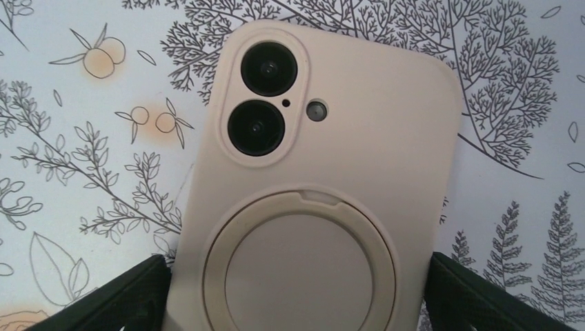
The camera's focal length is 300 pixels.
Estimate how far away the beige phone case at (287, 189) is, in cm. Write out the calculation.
Real size ≈ 7.9 cm
Edges: (194, 170), (437, 221)
Size in the image = √((437 - 194)² + (221 - 170)²) = 248 px
Distance = focal length × real size / size in the image = 300 × 7.9 / 248 = 9.6 cm
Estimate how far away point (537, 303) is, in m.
0.10
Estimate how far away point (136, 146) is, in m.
0.10
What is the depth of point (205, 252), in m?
0.09
